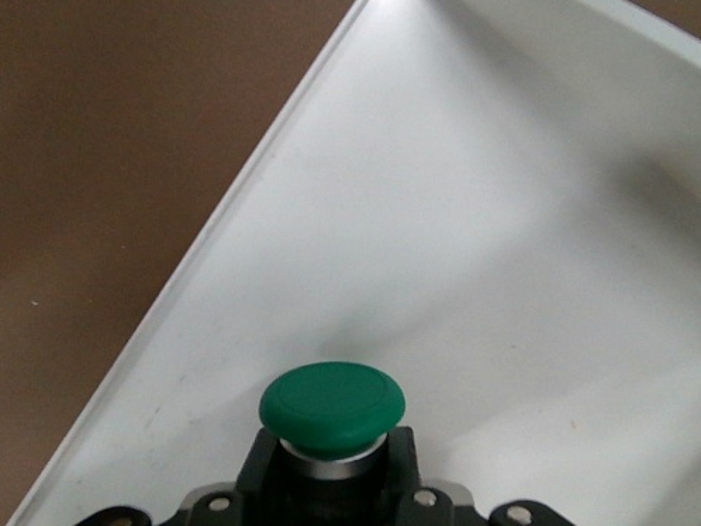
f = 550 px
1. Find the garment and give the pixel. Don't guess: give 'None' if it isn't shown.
None
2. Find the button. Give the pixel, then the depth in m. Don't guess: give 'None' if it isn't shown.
(x=332, y=407), 0.13 m
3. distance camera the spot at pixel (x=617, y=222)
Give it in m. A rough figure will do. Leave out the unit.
0.17
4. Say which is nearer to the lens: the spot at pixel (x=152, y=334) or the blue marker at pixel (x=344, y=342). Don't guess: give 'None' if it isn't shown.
None
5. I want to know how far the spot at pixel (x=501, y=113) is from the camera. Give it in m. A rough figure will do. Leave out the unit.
0.16
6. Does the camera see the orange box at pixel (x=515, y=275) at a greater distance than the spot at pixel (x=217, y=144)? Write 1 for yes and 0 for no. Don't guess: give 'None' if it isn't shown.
None
